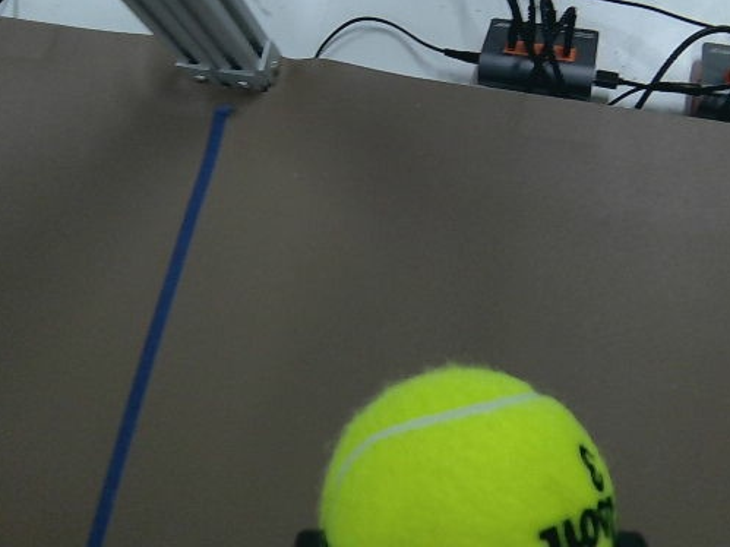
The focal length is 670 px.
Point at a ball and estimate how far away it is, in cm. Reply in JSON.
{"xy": [461, 458], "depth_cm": 11.8}
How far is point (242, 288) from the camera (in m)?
0.449
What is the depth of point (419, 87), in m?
0.478
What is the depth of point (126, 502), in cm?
41.6
